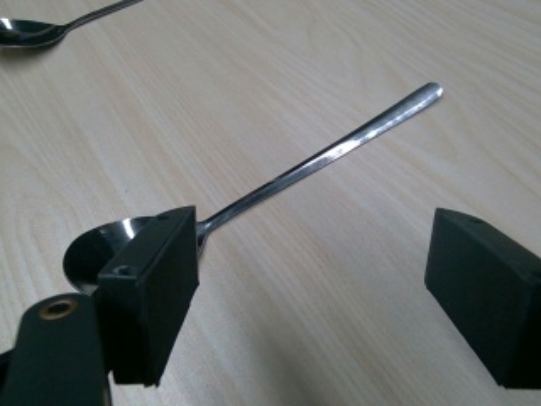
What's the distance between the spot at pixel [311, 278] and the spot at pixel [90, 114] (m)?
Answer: 0.145
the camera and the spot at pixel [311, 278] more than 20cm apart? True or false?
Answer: false
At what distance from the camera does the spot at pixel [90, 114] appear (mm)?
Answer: 195
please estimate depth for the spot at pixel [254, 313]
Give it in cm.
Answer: 13.8
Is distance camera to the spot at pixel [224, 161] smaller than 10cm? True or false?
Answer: false
